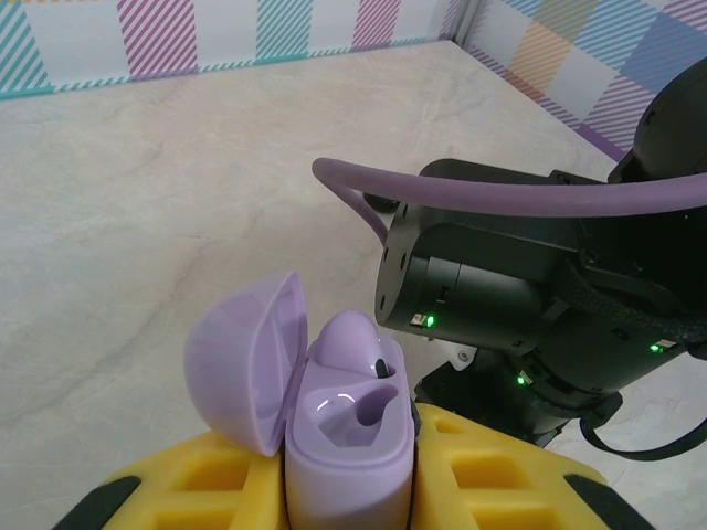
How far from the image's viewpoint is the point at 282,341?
0.261ft

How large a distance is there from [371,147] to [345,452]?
501 millimetres

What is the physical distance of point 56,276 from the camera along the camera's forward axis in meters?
0.34

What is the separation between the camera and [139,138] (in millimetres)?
458

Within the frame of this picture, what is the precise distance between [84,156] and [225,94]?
0.625 feet

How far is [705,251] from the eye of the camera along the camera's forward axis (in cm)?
12.6

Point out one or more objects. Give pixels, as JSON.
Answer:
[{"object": "case", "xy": [330, 436]}]

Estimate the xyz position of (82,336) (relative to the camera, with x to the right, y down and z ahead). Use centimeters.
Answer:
(-19.3, 5.1, 31.3)

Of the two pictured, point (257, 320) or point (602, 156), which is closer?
point (257, 320)

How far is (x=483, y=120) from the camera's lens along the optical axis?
62.8 cm

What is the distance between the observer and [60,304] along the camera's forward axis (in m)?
0.33

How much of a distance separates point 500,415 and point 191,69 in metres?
0.57

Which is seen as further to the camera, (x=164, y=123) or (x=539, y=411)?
(x=164, y=123)

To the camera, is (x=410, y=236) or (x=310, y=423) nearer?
(x=310, y=423)

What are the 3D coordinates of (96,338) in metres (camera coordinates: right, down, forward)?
(-0.183, 0.053, 0.315)

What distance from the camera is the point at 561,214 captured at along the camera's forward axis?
11.1 centimetres

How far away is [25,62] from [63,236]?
0.807 ft

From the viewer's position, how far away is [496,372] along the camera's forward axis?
217 millimetres
